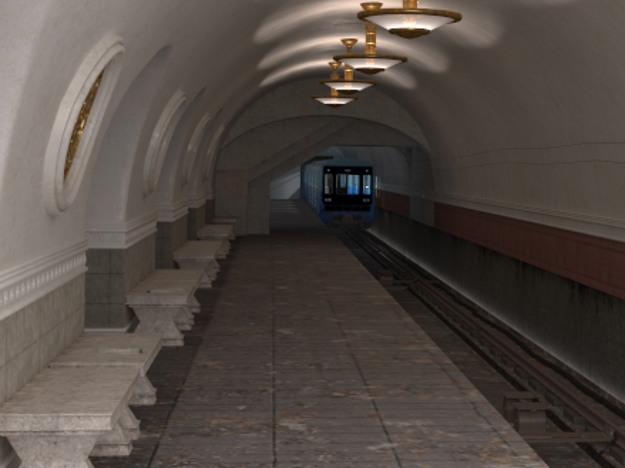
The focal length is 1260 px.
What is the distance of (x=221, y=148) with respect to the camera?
3112cm

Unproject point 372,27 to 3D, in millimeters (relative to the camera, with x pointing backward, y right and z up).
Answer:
(-16725, 796, 2756)

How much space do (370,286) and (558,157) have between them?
3587 mm

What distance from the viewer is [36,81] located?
6703 millimetres

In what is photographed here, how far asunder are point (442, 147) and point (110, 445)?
71.3 feet

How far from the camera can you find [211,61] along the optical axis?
15210 millimetres

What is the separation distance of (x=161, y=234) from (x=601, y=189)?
259 inches

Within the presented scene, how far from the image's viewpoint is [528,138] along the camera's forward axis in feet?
63.0

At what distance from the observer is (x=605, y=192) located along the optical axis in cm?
1543

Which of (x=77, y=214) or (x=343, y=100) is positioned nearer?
(x=77, y=214)

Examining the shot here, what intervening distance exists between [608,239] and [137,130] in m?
6.23

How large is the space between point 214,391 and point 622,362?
6.67m

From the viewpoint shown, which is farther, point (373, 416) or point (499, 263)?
point (499, 263)

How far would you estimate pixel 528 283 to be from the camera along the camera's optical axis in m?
20.8

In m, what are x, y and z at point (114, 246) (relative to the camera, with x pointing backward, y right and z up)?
(-12.63, -1.93, -0.12)

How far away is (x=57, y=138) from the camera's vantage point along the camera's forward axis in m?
7.68

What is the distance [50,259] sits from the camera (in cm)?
833

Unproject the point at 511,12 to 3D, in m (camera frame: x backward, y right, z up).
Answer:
(-14.40, 2.31, 2.58)

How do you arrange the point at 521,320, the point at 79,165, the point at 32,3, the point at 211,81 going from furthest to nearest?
the point at 521,320 > the point at 211,81 > the point at 79,165 > the point at 32,3

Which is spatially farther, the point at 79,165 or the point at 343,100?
the point at 343,100

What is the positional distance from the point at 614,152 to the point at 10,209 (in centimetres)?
929

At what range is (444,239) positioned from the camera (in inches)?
1218

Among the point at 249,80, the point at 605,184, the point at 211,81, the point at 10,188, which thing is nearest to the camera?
the point at 10,188
